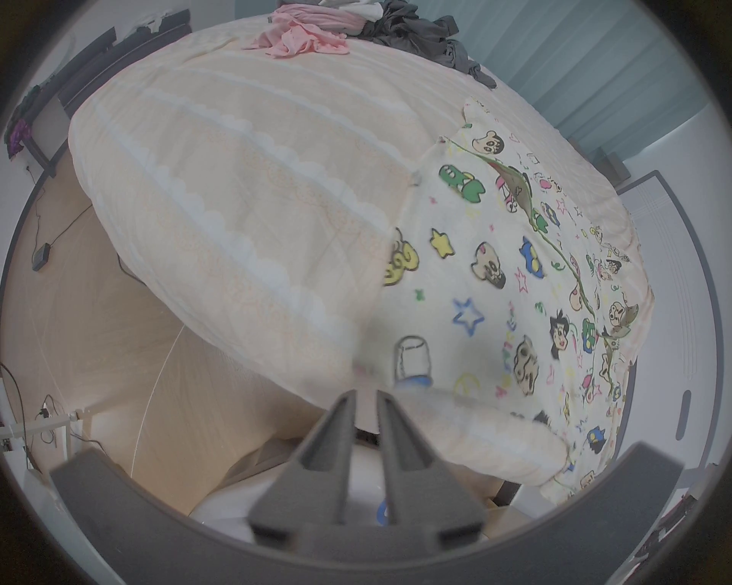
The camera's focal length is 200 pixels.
sensor-to-spot at (239, 395) distance: 432 millimetres
the spot at (264, 457) farther than the spot at (299, 327) by: 194 millimetres
sensor-to-spot at (210, 441) distance: 374 millimetres
the spot at (483, 267) z-depth: 147 millimetres
the spot at (272, 365) range from camera: 122 millimetres
the spot at (239, 395) → the spot at (210, 441) length: 183 millimetres
